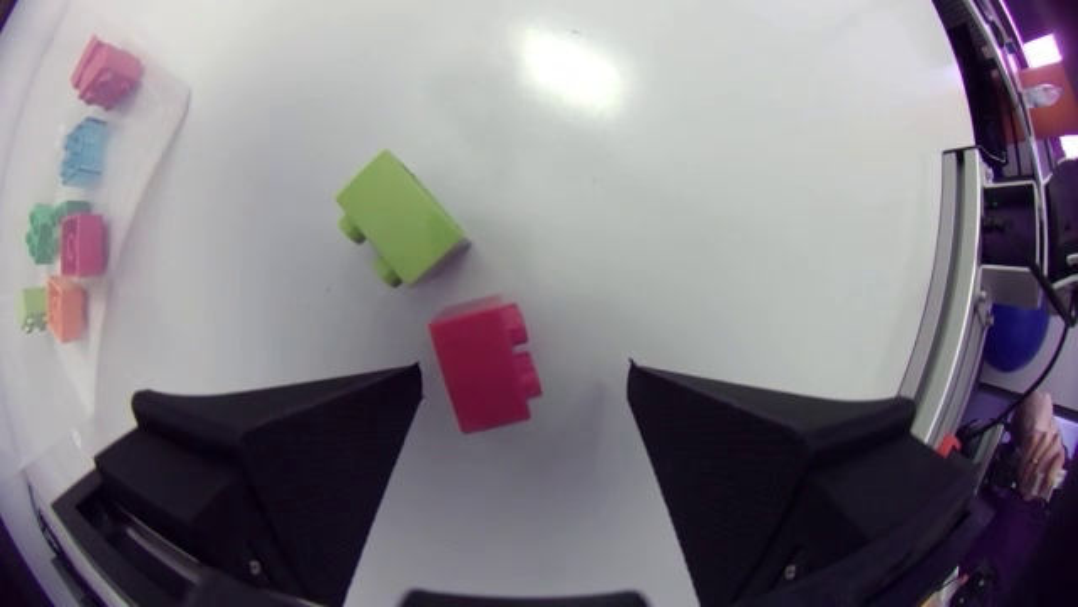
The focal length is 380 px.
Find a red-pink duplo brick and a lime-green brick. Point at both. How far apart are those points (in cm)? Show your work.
Red-pink duplo brick: pixel (485, 365), depth ≈ 9.5 cm
Lime-green brick: pixel (401, 220), depth ≈ 9.1 cm
Offset across the image ≈ 4.2 cm
Depth offset = 9.5 − 9.1 = 0.4 cm
Straight-line distance = √(offset across the image² + depth offset²) = √(4.2² + 0.4²) = 4.2 cm
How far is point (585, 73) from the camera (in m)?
0.123
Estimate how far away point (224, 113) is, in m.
0.113
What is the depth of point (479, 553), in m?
0.130
